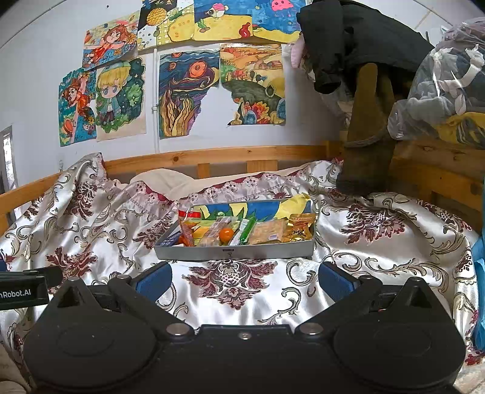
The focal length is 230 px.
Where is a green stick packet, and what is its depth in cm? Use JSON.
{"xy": [248, 230], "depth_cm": 50.9}
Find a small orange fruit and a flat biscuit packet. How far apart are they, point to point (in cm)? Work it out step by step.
Small orange fruit: pixel (226, 234), depth ≈ 49.9 cm
Flat biscuit packet: pixel (270, 232), depth ≈ 47.4 cm
Gap in the image plane ≈ 9.3 cm
Depth gap = 49.9 − 47.4 = 2.5 cm
Distance = √(gap in the image plane² + depth gap²) = √(9.3² + 2.5²) = 9.6 cm
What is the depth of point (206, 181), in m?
0.806
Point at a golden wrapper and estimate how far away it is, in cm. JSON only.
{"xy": [300, 227], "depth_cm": 46.9}
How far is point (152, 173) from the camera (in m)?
0.809
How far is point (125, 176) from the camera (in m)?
0.834
